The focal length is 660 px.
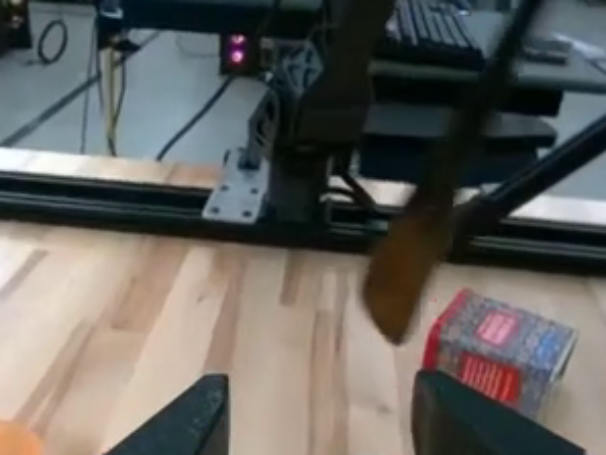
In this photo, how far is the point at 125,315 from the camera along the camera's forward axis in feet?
1.59

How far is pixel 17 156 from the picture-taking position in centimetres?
75.6

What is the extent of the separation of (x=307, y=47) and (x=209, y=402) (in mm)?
470

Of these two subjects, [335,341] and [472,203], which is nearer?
[335,341]

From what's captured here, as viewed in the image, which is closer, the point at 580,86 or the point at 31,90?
the point at 580,86

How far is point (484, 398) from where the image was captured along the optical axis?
0.308 ft

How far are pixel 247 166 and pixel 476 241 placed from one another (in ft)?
0.81

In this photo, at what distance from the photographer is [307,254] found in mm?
595

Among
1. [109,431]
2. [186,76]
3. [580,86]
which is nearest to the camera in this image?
[109,431]

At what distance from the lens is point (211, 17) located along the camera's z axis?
1.01 meters

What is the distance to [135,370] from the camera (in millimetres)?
430

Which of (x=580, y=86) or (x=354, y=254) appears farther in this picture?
(x=580, y=86)

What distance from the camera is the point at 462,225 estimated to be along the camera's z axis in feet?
1.92

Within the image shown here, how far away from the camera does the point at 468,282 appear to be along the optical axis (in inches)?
22.58

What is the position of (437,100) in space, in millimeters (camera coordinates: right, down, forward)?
(204, -191, 1045)

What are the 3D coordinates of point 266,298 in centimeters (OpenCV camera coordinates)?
(-3.0, 5.7, 52.3)

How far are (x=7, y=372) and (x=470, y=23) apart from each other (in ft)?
3.62

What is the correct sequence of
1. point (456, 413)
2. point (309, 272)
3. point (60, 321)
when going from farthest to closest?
point (309, 272) → point (60, 321) → point (456, 413)

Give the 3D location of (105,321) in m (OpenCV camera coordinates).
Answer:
(-0.146, 0.069, 0.475)

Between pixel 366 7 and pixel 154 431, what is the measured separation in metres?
0.44

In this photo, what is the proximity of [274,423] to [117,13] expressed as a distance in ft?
2.74

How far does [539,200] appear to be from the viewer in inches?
28.85

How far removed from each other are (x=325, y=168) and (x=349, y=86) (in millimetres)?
86
